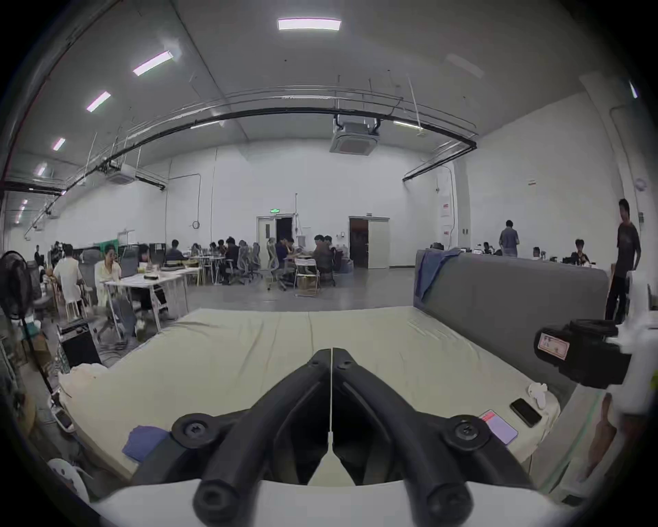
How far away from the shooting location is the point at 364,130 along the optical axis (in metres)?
3.496

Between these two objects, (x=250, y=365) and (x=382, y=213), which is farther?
(x=382, y=213)

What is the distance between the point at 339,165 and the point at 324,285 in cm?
505.6

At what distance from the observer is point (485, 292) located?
83.0cm

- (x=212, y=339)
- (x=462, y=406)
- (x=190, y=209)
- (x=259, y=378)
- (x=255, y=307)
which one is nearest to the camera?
(x=462, y=406)

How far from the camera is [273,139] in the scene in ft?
22.236

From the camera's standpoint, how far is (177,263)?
4255 mm

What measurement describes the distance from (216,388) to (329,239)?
4.924 m

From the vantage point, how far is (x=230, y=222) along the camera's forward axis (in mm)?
7015

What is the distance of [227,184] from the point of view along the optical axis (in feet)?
22.411

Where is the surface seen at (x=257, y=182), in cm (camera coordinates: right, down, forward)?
(-284.1, -323.9, 697.8)

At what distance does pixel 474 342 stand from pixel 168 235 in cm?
998.0

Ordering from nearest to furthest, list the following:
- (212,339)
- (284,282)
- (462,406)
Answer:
(462,406) < (212,339) < (284,282)

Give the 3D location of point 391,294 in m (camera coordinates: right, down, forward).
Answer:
(1.385, 0.684, 4.176)

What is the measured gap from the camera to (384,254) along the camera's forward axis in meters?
7.812

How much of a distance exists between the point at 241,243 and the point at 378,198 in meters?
5.527

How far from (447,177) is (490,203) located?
2269mm

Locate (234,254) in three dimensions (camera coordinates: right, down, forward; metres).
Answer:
(-2.477, -0.265, 4.727)

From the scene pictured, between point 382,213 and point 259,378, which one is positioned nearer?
point 259,378

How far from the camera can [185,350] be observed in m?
0.821

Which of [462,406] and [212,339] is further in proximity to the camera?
[212,339]

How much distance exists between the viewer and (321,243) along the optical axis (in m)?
4.723

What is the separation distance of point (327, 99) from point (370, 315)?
570.5cm
